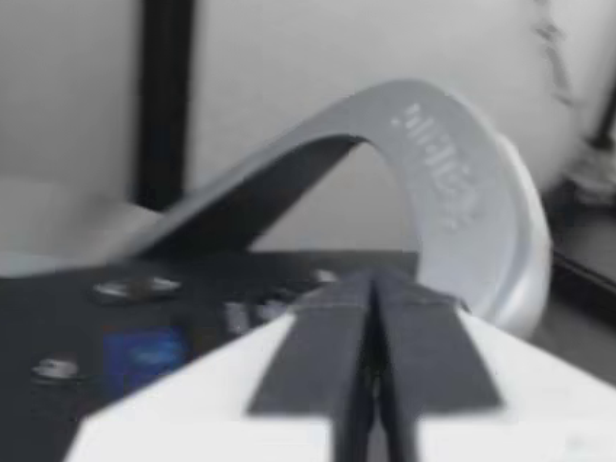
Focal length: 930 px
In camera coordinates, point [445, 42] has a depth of 567 mm.
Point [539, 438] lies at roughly 64 mm from the camera.
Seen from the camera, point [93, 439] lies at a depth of 67 mm.
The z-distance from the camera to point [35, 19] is 360 mm.
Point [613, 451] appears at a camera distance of 62 mm.
